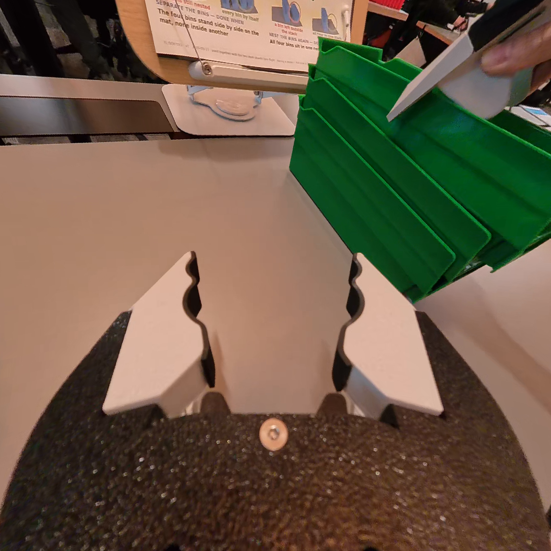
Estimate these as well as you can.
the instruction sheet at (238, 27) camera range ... 27.8 centimeters
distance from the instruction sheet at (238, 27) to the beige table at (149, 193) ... 22.7 centimeters
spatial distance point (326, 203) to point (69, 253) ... 30.5 centimeters
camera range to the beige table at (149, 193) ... 29.0 centimeters
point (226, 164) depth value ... 35.8 centimeters
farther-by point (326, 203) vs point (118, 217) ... 7.1 centimeters
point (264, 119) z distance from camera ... 45.3 centimeters
